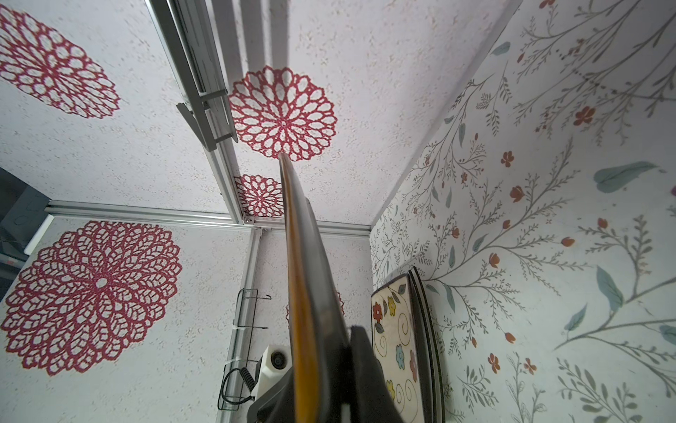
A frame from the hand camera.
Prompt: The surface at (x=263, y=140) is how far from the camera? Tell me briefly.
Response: Seen from the camera, the surface at (x=263, y=140) lies at a depth of 50.1 centimeters.

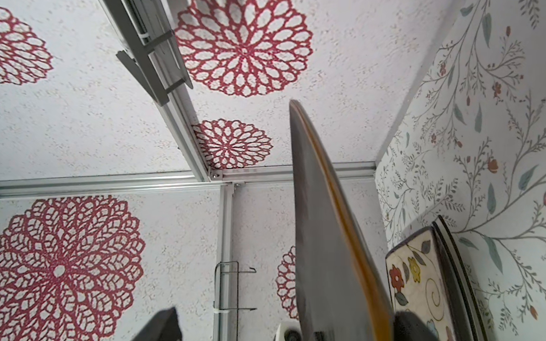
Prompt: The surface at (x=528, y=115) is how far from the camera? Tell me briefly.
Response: Seen from the camera, the surface at (x=528, y=115) lies at a depth of 27.4 centimeters.

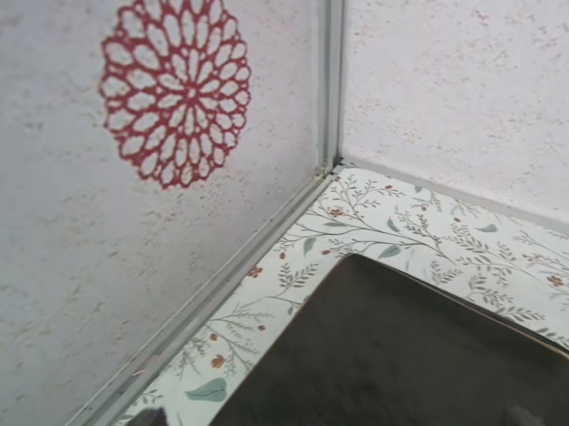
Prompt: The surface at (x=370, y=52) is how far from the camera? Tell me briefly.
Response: Seen from the camera, the surface at (x=370, y=52) lies at a depth of 48.4 centimeters.

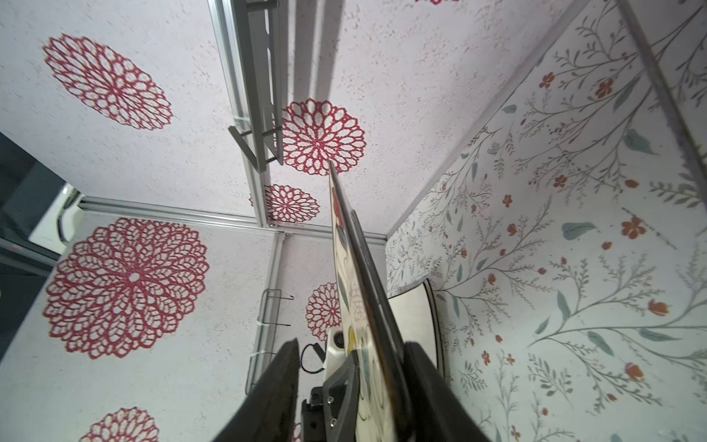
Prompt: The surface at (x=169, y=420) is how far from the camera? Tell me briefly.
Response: Seen from the camera, the surface at (x=169, y=420) lies at a depth of 58.6 centimeters.

